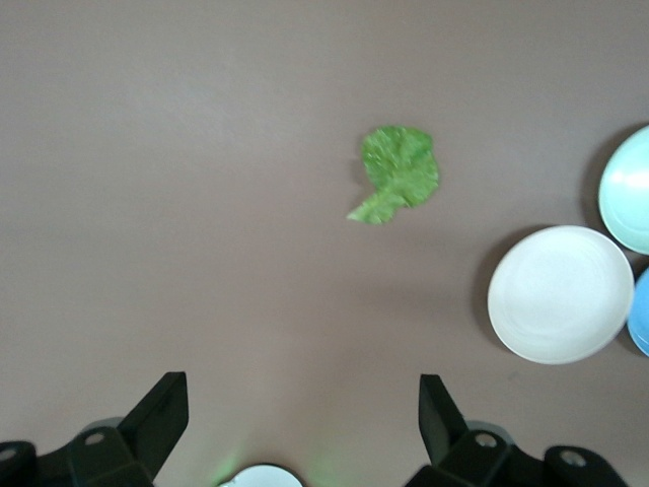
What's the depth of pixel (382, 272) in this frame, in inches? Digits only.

25.2

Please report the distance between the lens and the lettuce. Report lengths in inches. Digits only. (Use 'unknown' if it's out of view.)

23.5

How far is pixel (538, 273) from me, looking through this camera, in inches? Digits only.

24.6

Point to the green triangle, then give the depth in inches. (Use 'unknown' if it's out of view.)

unknown

